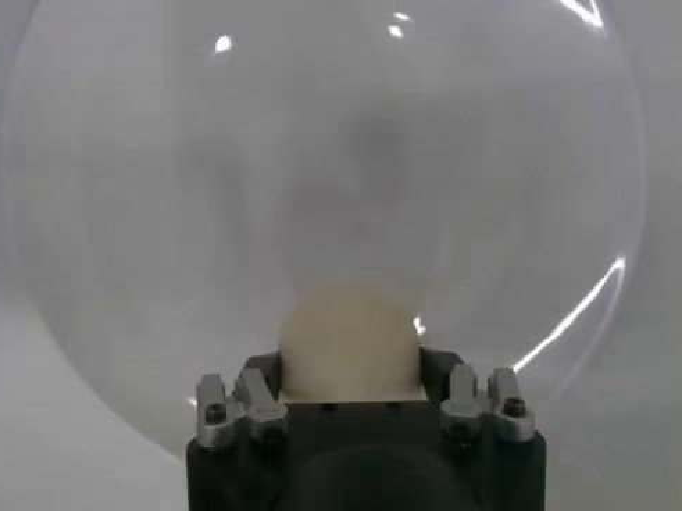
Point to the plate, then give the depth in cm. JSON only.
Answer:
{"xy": [172, 208], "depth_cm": 23.9}

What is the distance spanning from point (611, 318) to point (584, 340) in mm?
22

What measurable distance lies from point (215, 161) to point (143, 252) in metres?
0.060

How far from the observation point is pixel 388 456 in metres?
0.134

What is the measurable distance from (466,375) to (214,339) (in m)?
0.132

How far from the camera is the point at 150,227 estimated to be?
23.7 cm

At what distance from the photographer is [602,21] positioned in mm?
241

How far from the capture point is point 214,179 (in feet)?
0.790

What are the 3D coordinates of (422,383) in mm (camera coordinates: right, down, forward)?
(39, 61, 217)

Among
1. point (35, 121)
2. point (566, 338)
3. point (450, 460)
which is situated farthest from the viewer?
point (566, 338)

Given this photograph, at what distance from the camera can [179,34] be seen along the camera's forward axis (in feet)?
0.767

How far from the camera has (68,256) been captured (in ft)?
0.752

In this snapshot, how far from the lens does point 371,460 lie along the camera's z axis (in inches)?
5.20

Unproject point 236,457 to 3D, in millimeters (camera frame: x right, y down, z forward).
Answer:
(-32, 61, 138)

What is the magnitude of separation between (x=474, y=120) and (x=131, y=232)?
190 millimetres

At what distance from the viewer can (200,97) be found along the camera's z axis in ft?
0.783

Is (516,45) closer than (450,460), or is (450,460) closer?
(450,460)
